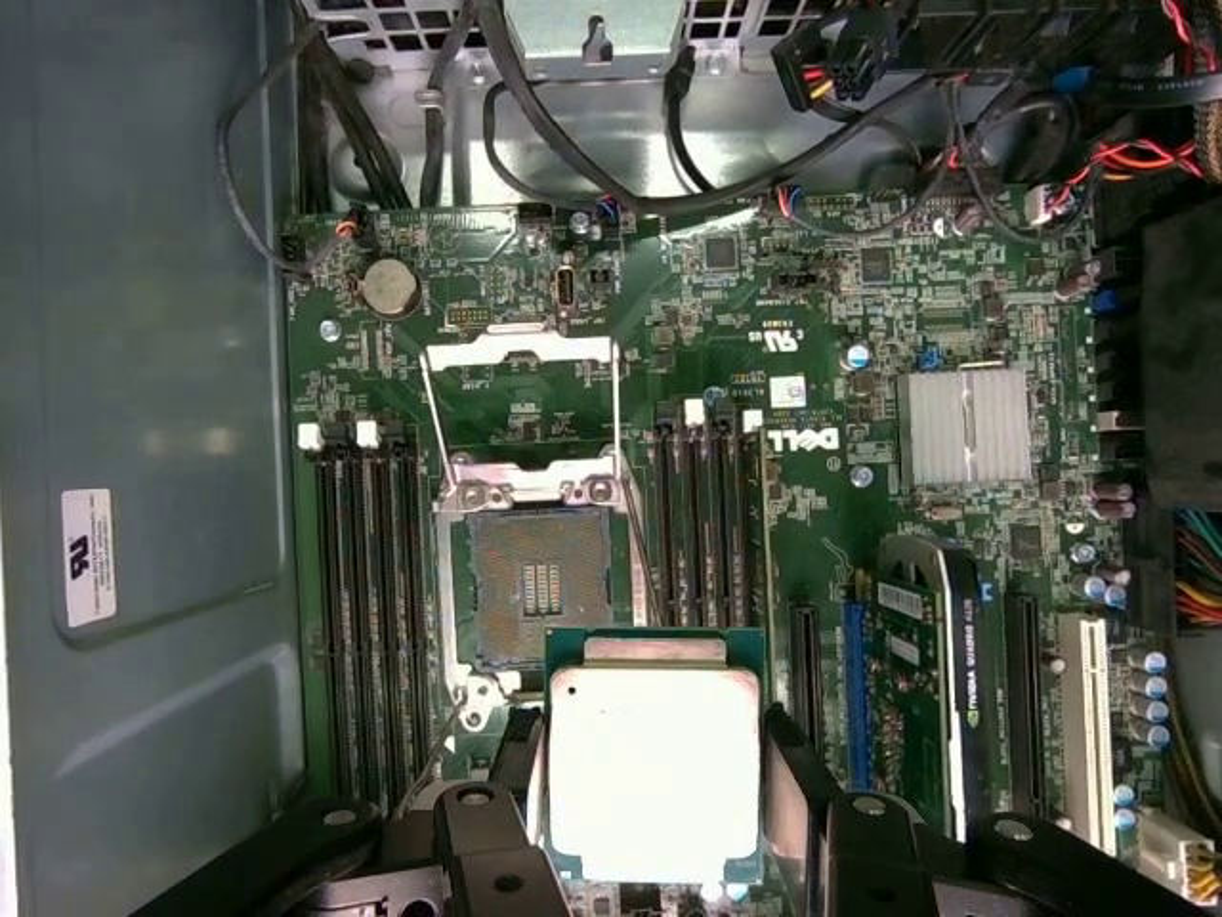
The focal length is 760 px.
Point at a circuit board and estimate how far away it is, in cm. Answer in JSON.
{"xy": [770, 335], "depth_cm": 28.2}
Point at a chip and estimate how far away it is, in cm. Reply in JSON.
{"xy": [718, 249], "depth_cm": 28.2}
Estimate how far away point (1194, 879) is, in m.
0.261
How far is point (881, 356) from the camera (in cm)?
28.2
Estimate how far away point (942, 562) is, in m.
0.215
